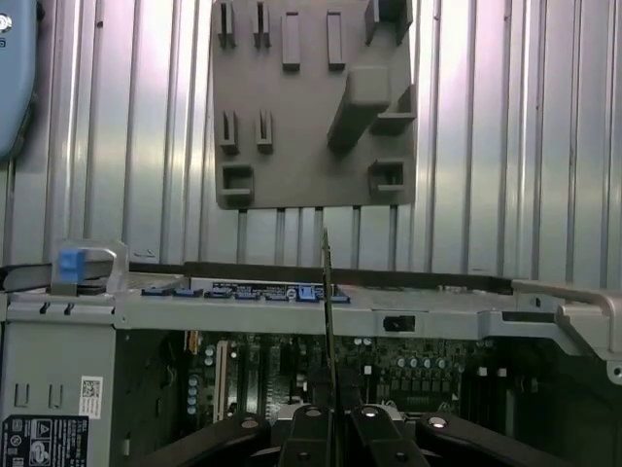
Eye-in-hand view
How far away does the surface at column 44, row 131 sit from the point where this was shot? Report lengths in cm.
Maybe 39.1 centimetres.
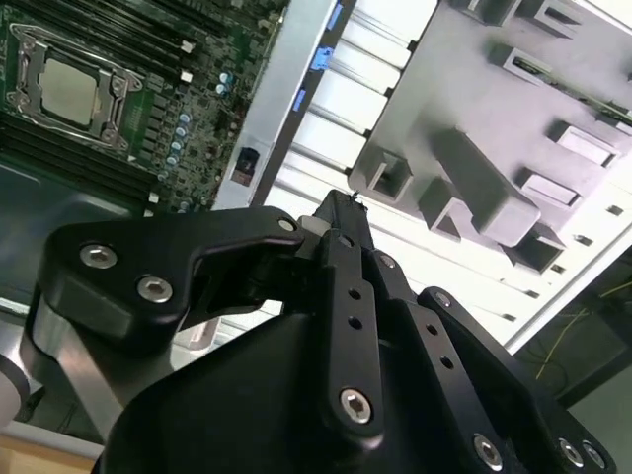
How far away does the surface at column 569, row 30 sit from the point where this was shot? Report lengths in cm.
Maybe 27.8 centimetres.
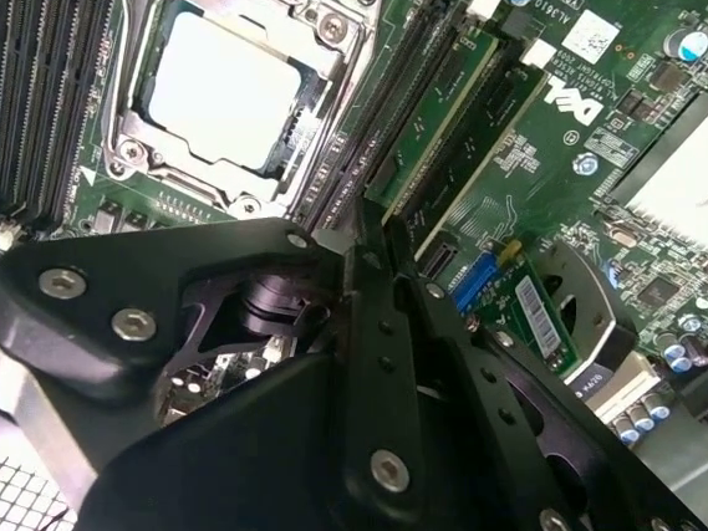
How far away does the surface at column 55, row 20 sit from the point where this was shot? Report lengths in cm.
Maybe 15.2 centimetres.
